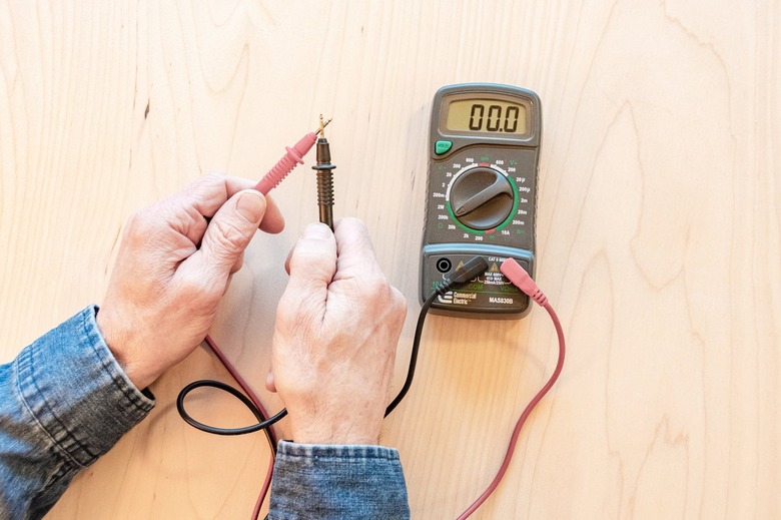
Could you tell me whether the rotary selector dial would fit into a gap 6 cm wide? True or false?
True
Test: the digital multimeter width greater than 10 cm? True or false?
False
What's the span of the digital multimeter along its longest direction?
13.5 cm
